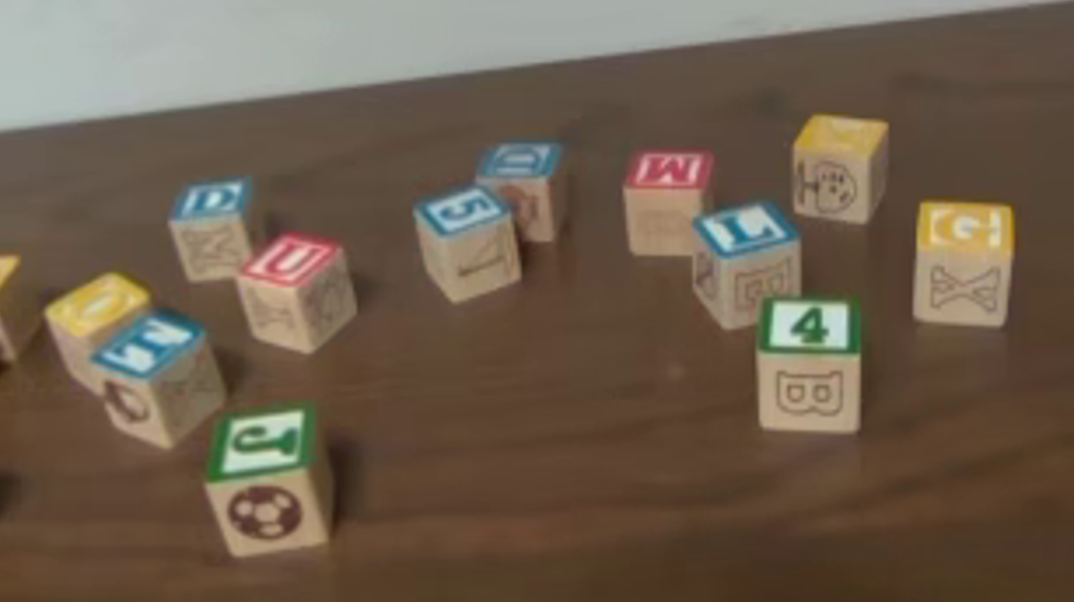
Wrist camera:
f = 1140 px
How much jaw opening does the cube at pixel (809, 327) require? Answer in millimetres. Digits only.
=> 30
